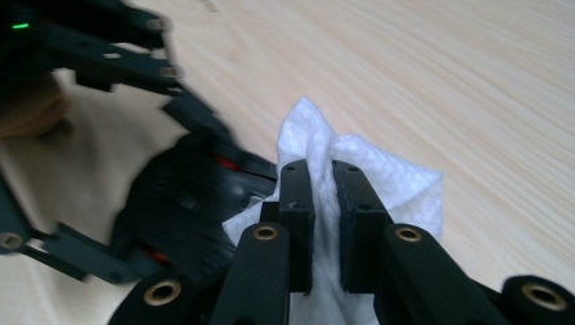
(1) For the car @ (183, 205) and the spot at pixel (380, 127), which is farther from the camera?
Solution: The spot at pixel (380, 127), I'd say.
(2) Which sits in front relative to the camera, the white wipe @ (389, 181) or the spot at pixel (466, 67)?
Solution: The white wipe @ (389, 181), it seems.
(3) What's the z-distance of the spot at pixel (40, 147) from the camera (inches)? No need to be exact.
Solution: About 7 inches.
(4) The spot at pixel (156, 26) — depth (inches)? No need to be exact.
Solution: Roughly 5 inches.
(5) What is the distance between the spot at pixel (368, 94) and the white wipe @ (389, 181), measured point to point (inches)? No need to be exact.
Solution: 4 inches
